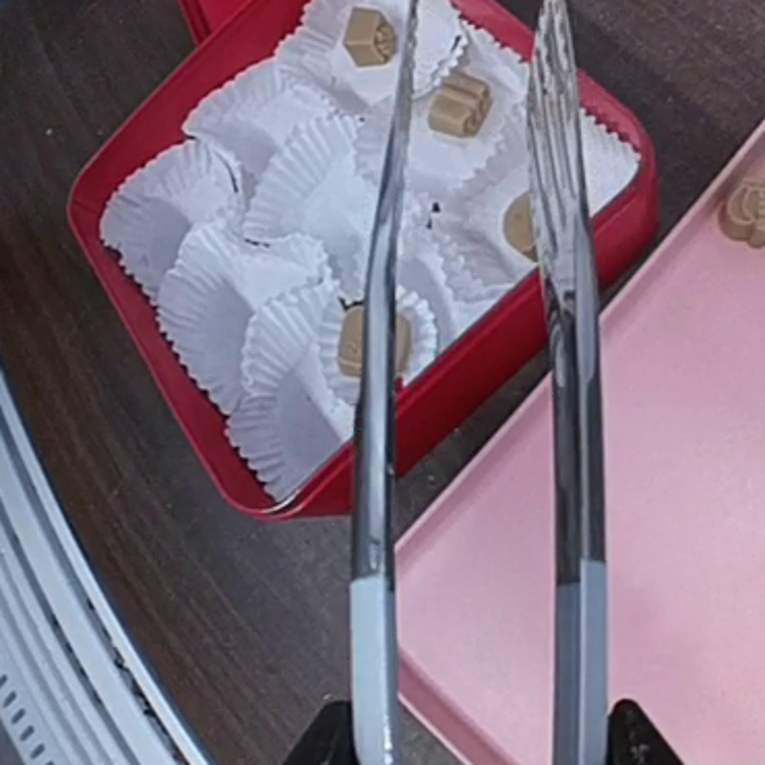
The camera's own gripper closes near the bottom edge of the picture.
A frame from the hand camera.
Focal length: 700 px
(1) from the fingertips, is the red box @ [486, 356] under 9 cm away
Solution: No.
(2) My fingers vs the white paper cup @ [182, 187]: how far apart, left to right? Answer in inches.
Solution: Left: 5.5 in.
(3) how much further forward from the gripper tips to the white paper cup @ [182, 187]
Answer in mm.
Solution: About 252 mm.
